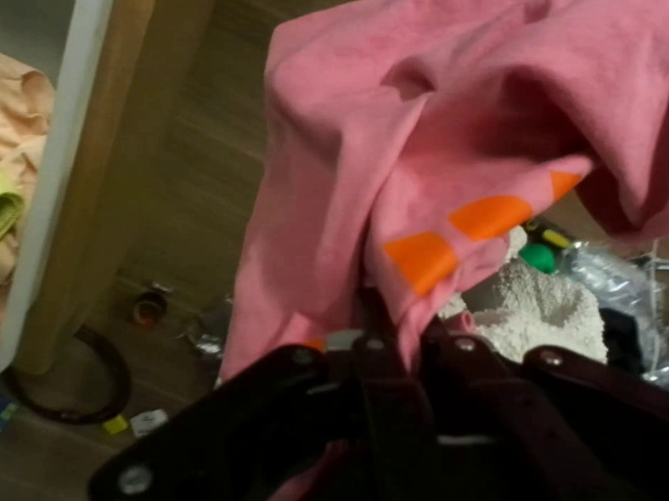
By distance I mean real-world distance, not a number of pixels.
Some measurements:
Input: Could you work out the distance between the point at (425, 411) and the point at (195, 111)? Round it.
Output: They're about 65 cm apart.
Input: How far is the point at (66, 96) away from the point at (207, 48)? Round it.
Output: Approximately 36 cm.
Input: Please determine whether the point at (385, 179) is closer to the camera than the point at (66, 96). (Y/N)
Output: Y
